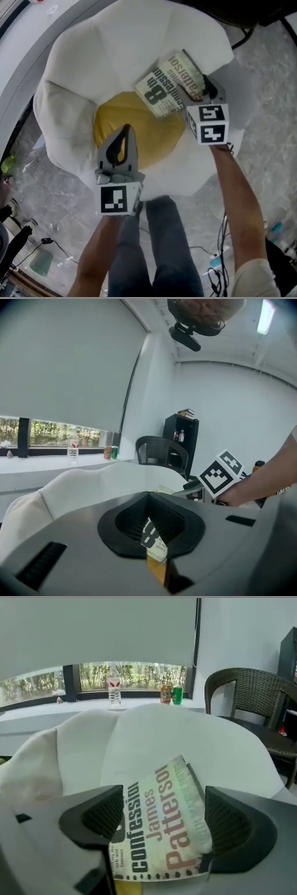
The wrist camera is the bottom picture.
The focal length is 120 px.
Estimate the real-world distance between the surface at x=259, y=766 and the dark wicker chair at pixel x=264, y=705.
It's about 60.1 cm.
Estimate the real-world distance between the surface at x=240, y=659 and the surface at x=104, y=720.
It's about 89.0 cm.
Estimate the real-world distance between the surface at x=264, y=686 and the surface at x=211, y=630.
It's about 48.4 cm.
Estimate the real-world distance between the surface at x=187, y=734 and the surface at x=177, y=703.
It's about 48.1 cm.
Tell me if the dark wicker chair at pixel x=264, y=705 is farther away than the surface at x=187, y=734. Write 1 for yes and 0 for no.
1
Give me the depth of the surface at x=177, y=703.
About 67.3 cm.
